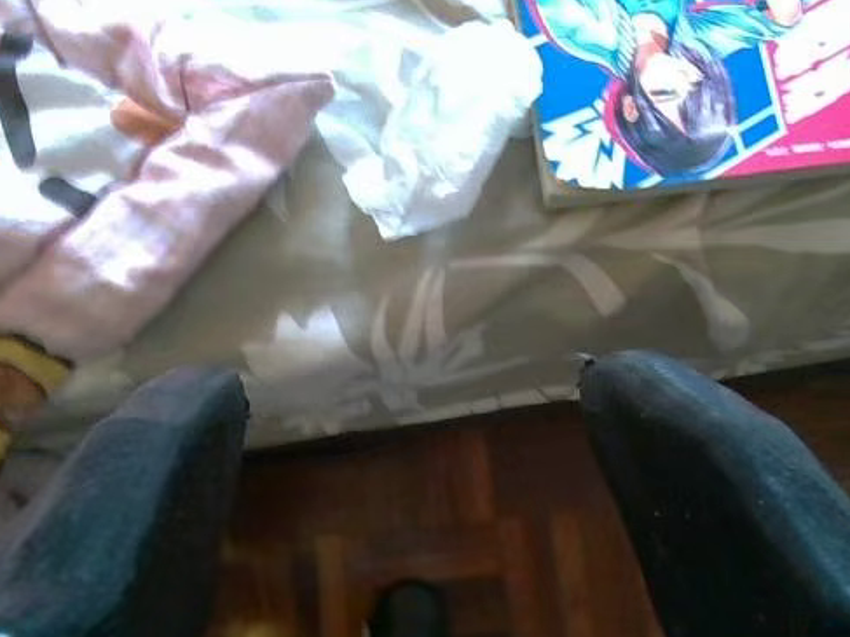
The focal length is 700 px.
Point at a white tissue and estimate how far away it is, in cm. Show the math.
Position in the image: (473, 84)
Edges: (380, 233), (512, 29)
Apparent size = sqrt((512 - 380)**2 + (233 - 29)**2) = 243 px
True size ~ 9.2 cm
Distance from the camera = focal length * true size / apparent size = 700 * 9.2 / 243 = 26.5 cm
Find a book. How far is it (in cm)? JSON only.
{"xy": [718, 58], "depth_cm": 25.9}
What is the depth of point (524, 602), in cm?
68.0
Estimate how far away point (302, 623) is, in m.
0.699
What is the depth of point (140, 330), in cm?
30.6
